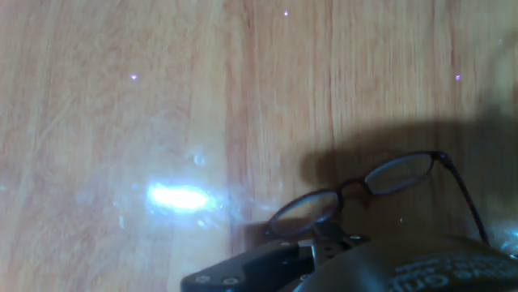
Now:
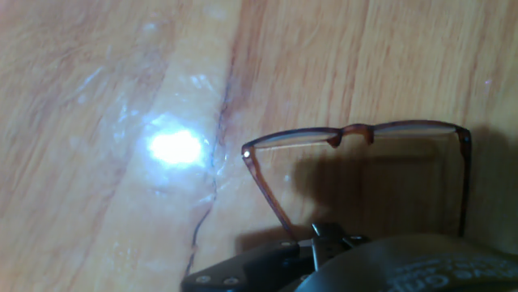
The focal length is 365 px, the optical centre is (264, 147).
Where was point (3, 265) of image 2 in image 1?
out of view
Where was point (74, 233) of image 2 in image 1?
out of view
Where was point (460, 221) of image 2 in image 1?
hidden
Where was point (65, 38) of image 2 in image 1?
[81, 223]
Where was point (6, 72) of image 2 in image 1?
[38, 268]
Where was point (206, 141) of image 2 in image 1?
hidden
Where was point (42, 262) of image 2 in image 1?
out of view
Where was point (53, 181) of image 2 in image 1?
out of view
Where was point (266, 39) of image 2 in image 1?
[253, 171]
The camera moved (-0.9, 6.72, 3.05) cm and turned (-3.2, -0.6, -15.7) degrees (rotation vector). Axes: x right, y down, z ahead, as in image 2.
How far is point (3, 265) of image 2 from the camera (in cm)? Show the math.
Match in image 1: out of view, so can't triangulate
Depth ≈ 21.2 cm
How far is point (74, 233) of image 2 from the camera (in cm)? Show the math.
Match in image 1: out of view, so can't triangulate
Depth ≈ 21.6 cm
